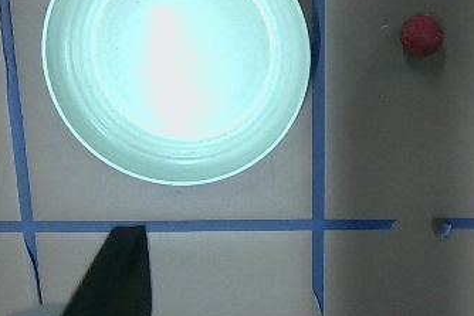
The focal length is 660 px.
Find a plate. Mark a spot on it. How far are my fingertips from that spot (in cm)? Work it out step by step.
Where the fingertips would meet: pixel (347, 242), depth ≈ 15.9 cm
Plate: pixel (176, 40), depth ≈ 49.9 cm
Ahead = object depth − fingertip depth = 49.9 − 15.9 = 34.0 cm
Right of the fingertips ≈ -10.4 cm
Down from the fingertips ≈ -6.9 cm
Straight-line distance = √(ahead² + right² + down²) = √(34.0² + (-10.4)² + (-6.9)²) = 36.2 cm
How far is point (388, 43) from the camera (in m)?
0.51
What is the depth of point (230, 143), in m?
0.51
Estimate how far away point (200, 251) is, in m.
0.54
